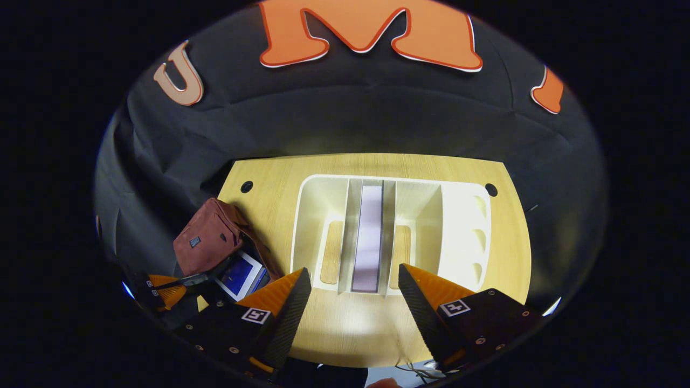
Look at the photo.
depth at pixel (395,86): 0.244 metres
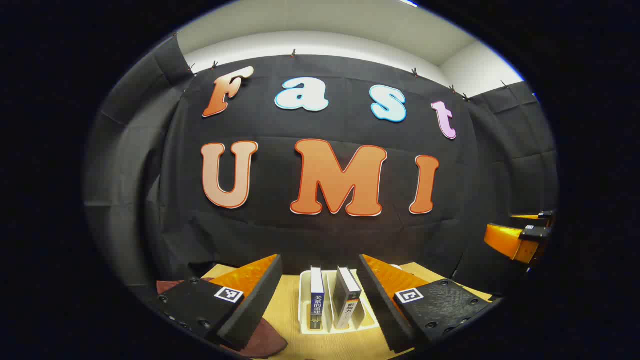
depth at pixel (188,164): 0.582 metres
